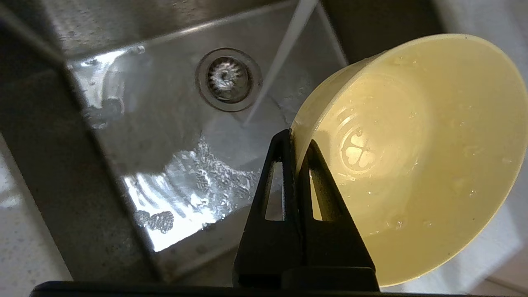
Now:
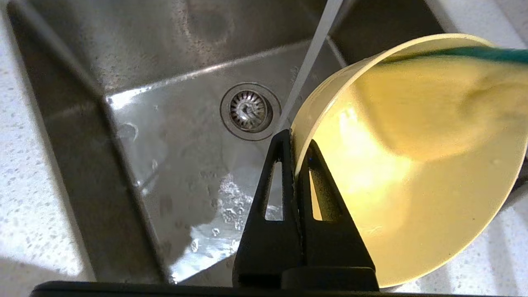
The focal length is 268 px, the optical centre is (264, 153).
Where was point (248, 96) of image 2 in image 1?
[227, 63]
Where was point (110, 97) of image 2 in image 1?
[72, 64]
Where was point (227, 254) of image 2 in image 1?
[208, 222]
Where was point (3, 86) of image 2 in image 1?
out of view
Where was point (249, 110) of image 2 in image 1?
[227, 78]
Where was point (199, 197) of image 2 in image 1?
[177, 171]
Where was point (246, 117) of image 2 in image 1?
[224, 85]
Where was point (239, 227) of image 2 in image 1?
[217, 200]
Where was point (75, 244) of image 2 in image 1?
[47, 244]
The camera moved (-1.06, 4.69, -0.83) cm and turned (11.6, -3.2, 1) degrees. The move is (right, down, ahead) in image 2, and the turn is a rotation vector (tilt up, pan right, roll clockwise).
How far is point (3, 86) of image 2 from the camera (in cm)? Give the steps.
Same point in image 1: out of view, so can't triangulate
Estimated depth ≈ 23.9 cm
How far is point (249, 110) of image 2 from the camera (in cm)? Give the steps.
Same point in image 1: (227, 78)
Lens distortion: small
With the camera's turn undone = (227, 78) rotated by (-11.6, 3.2, -1) degrees = (242, 135)
Disparity in y = 135 - 110 = 25 px
Pixels from centre = 135 - 153 = -18 px
Depth = (focal length * move down - pixels from centre * move ahead) / disparity = (268 * 4.69 - (-18) * (-0.83)) / 25 = (1256.92 - 14.94) / 25 = 1241.98 / 25 = 49.7 cm
